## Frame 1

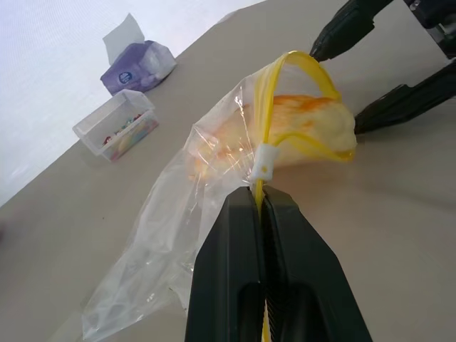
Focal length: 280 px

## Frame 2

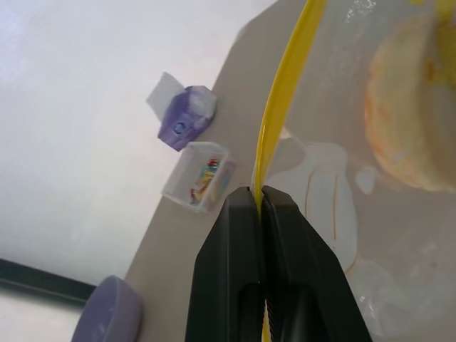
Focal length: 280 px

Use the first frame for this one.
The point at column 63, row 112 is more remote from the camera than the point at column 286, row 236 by 0.660 m.
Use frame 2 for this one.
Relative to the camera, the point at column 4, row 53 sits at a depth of 0.647 m.
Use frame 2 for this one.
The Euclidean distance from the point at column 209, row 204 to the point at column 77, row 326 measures 0.301 m.
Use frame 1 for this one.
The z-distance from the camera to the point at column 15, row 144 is 0.678 m.
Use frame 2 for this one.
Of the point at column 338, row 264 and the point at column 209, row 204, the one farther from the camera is the point at column 209, row 204.
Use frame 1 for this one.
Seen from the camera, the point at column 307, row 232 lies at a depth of 0.070 m.
